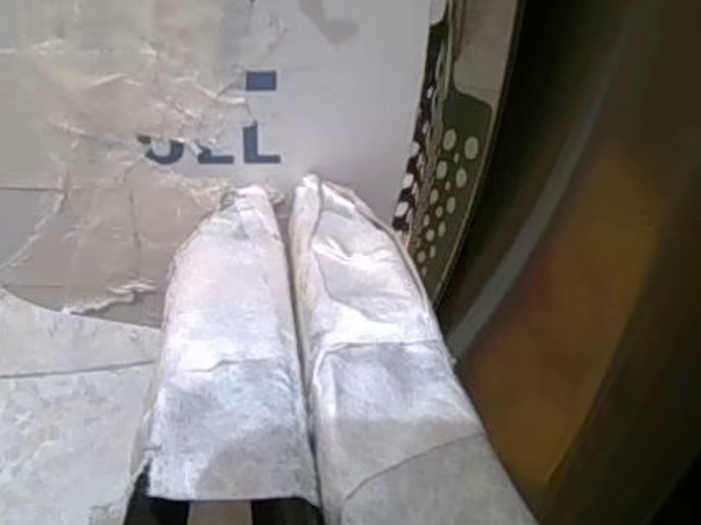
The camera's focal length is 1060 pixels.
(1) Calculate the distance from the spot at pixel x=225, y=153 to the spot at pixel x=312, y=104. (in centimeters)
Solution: 1.2 centimeters
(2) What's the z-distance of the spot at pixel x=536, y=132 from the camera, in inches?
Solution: 6.3 inches
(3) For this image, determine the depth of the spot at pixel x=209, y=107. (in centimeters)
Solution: 12.5 centimeters
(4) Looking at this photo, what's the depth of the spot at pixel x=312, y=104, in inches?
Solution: 5.0 inches
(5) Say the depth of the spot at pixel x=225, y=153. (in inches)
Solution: 5.1 inches
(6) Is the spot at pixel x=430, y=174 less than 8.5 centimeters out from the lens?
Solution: no
